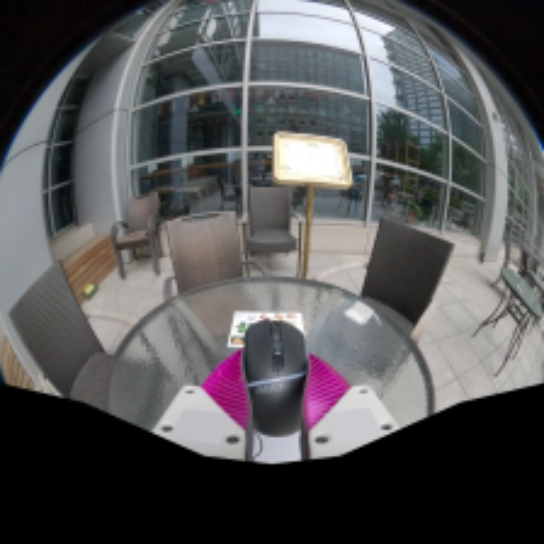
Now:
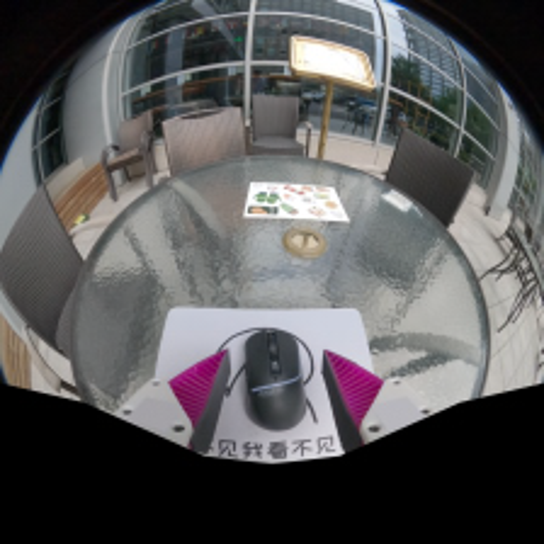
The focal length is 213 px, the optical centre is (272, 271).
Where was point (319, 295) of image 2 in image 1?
hidden
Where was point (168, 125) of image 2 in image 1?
[171, 227]
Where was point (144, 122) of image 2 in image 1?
[151, 204]
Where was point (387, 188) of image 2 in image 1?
[352, 301]
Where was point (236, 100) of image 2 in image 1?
[236, 187]
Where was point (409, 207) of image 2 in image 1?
[369, 318]
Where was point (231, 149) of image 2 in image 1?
[228, 252]
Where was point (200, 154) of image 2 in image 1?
[200, 257]
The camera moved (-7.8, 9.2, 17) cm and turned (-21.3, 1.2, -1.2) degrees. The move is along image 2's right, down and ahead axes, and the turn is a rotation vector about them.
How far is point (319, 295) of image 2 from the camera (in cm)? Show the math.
In image 1: hidden, so can't triangulate
Depth by eye ≈ 29.4 cm
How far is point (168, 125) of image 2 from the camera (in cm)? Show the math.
In image 1: (171, 227)
Lens distortion: too large to triangulate
Depth by eye ≈ 88.6 cm
